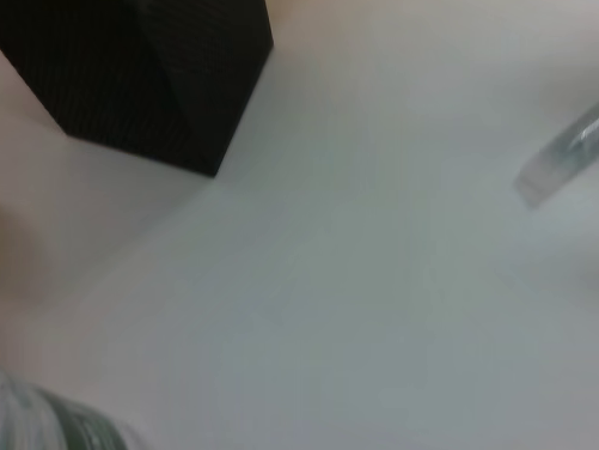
**Question:** Please tell me the depth of point [124, 287] as seen from the camera.
**Answer:** In this image, the depth of point [124, 287] is roughly 28.7 cm.

**Question:** Tell me the distance between the camera and point [250, 239].
**Answer:** Point [250, 239] has a depth from the camera of 29.1 cm.

**Question:** quick check: point [162, 255] or point [200, 11] closer to cam?
**Answer:** Of point [162, 255] and point [200, 11], the lower depth value goes to point [200, 11].

**Question:** how about point [175, 292], is it farther than 70 cm from the camera
**Answer:** no

